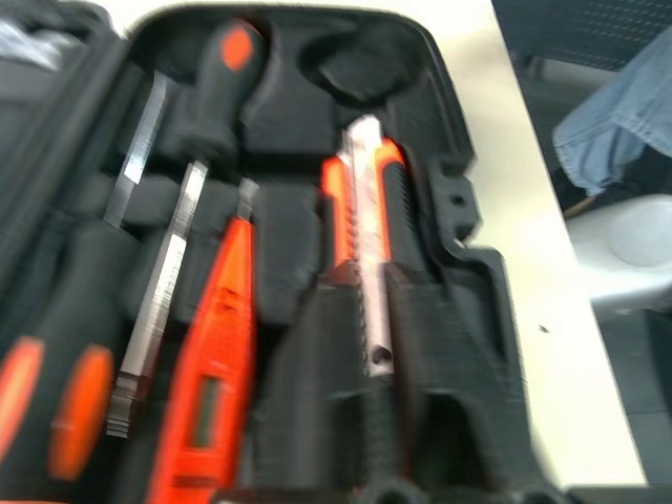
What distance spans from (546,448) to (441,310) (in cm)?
7.3

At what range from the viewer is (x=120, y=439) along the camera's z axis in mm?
103

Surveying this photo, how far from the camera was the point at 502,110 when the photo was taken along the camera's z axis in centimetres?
20.2

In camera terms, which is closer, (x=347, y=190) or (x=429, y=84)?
(x=347, y=190)

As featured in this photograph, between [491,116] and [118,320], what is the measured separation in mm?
182

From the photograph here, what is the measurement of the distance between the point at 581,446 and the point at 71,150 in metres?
0.18

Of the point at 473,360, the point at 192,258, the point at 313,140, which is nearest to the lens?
the point at 473,360

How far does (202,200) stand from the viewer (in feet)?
0.45

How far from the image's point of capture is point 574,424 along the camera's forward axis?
120 millimetres

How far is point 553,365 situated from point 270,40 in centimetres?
17.8

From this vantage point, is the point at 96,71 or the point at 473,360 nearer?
the point at 473,360

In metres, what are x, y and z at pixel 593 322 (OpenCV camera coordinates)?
(0.089, 0.023, 0.140)

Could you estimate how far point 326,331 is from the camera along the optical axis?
0.234 feet

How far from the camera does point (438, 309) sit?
0.247 feet

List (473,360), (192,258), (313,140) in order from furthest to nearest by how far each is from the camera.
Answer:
(313,140)
(192,258)
(473,360)

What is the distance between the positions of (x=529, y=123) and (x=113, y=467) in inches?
8.31

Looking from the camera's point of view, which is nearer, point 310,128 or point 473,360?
point 473,360

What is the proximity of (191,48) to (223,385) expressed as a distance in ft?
0.52

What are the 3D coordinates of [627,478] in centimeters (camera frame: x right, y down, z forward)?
(8.1, 6.1, 11.3)

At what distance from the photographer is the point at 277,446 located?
2.52 inches

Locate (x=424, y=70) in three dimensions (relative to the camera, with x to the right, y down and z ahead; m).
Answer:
(0.040, -0.081, 0.179)

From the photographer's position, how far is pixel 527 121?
0.20 meters

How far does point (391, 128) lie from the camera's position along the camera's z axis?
0.16m
